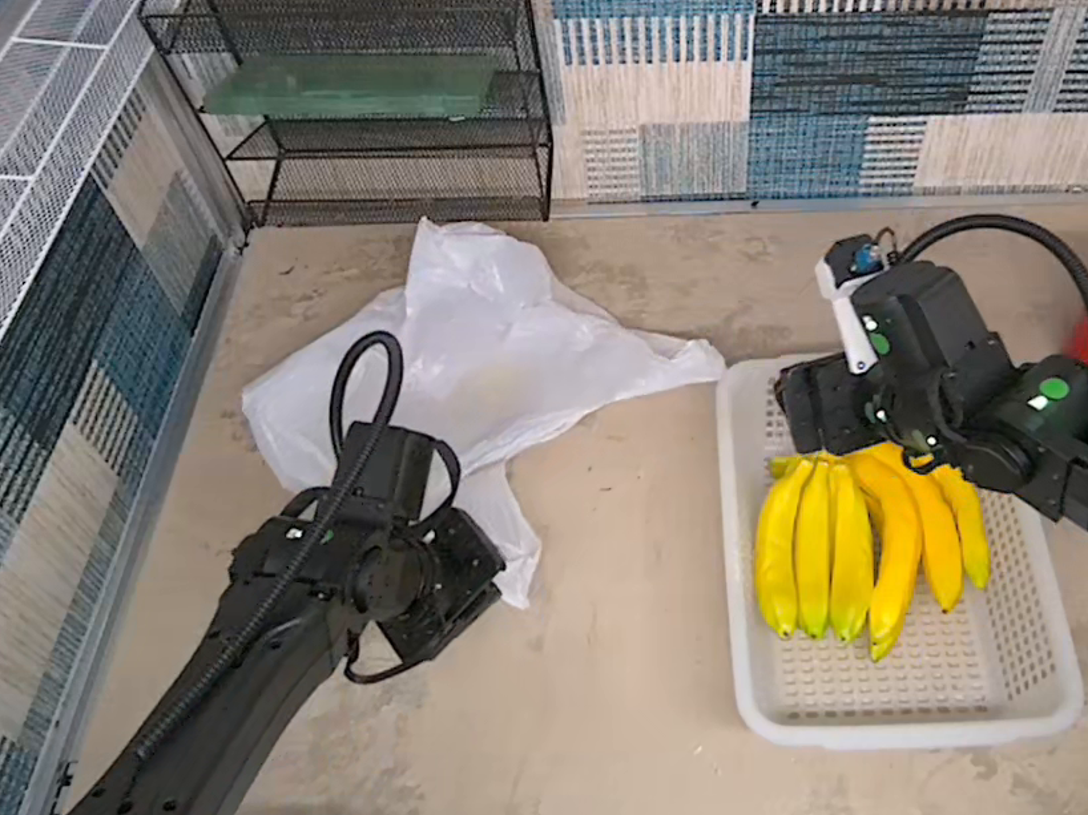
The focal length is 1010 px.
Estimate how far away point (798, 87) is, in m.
1.155
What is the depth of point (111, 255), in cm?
101.6
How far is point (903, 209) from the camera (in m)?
1.247
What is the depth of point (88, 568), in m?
0.960
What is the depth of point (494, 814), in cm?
80.8
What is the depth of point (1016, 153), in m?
1.235
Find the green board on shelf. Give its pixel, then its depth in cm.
(431, 88), 108.9 cm
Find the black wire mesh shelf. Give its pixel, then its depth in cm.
(351, 73), 107.7 cm
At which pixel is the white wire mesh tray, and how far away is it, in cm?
(27, 181), 72.1 cm
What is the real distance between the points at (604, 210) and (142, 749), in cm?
88.0
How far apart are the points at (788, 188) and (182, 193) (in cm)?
71.9
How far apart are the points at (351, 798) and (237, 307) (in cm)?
57.1
